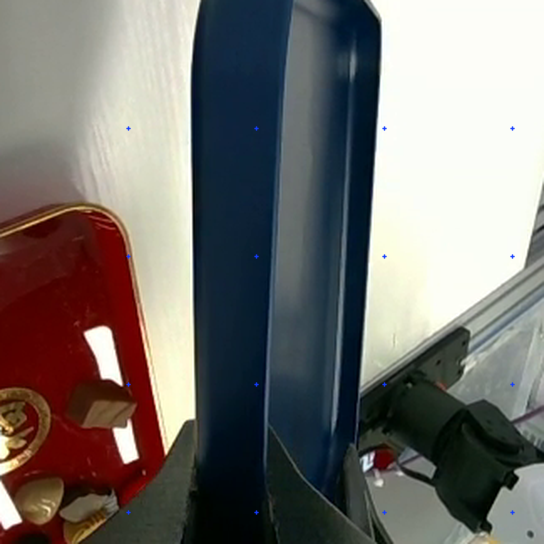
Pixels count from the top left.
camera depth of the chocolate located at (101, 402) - 36.4 centimetres
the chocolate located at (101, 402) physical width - 3.7 centimetres
